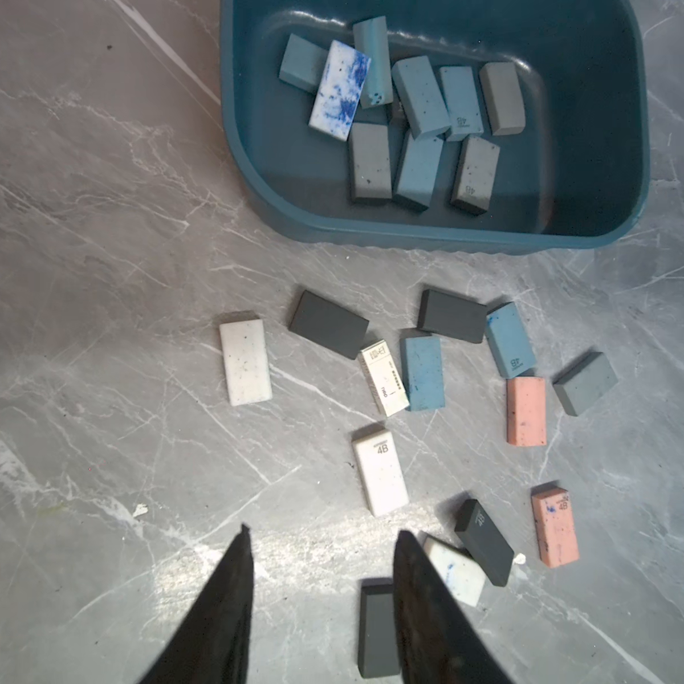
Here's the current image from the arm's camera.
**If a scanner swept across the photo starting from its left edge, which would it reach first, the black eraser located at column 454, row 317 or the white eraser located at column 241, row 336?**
the white eraser

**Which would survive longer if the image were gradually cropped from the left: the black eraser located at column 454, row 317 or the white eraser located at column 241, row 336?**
the black eraser

